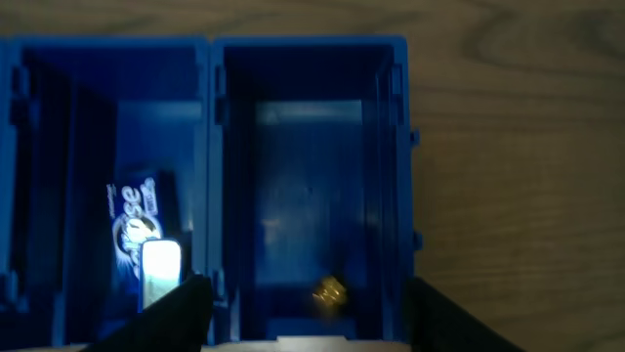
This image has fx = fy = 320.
Prompt: Would the blue-wrapped candy at [137, 230] survive a crop that discards everything to the right of the gripper?
Response: Yes

Prompt: Which border of the image, left or right, is nearer to the blue tray at [211, 147]?
Response: Left

Prompt: To widen the gap between the gold candy at [328, 291] and the blue-wrapped candy at [137, 230] by nudging only the blue-wrapped candy at [137, 230], which side of the blue-wrapped candy at [137, 230] do you touch, right or left, in the camera's view?
Response: Right

Prompt: Would turning the camera right reduce the error in centring the blue tray at [211, 147]?
Response: No

